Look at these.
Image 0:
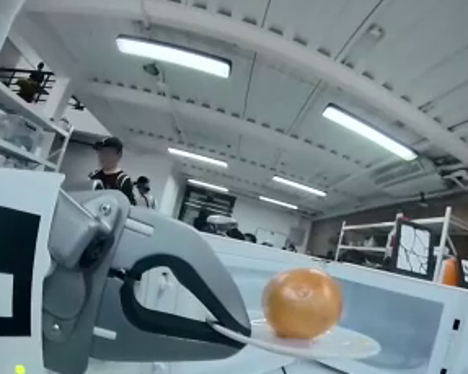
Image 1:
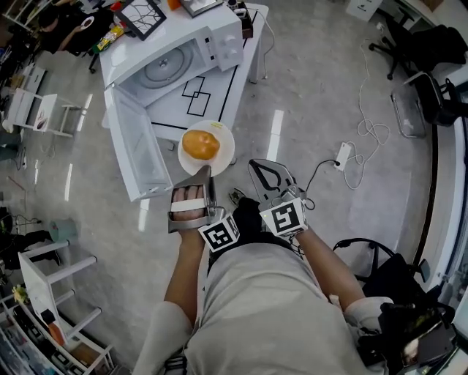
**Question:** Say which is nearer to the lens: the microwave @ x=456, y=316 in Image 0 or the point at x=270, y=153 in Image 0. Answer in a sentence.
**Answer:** It looks like the microwave @ x=456, y=316 in Image 0 is nearer.

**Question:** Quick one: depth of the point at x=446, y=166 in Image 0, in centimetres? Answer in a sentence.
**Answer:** It's roughly 247 cm from the lens.

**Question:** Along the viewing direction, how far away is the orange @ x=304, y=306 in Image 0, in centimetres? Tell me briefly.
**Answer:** Somewhere near 15 cm.

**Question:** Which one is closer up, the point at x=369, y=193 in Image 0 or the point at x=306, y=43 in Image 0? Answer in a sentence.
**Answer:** The point at x=306, y=43 in Image 0 sits closer.

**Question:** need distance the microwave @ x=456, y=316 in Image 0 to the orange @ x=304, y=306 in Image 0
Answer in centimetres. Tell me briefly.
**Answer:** Just about 37 cm.

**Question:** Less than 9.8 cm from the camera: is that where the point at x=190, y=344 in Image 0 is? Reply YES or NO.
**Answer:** NO.

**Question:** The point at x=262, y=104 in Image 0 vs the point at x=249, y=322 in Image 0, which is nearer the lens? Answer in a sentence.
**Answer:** Pretty sure it's the point at x=249, y=322 in Image 0.

